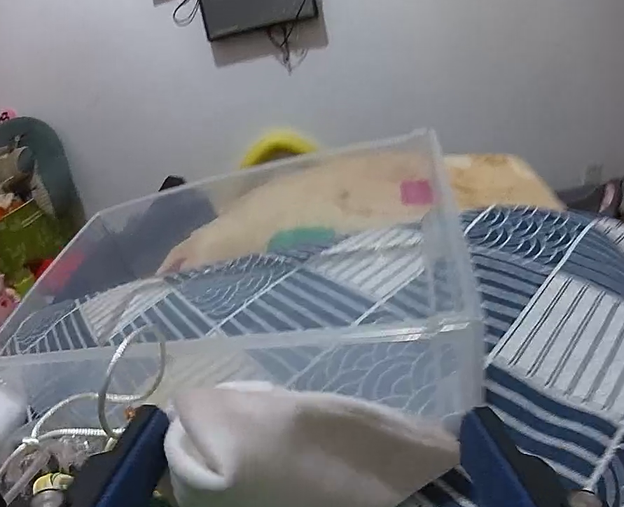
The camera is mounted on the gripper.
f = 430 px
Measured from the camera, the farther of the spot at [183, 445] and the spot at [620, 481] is the spot at [620, 481].
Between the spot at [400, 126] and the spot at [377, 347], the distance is 150.3 centimeters.
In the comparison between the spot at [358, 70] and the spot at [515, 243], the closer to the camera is the spot at [515, 243].
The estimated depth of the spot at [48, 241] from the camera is 152.8 centimeters.
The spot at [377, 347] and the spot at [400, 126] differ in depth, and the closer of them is the spot at [377, 347].
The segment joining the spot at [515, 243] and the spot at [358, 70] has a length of 134.4 centimeters.
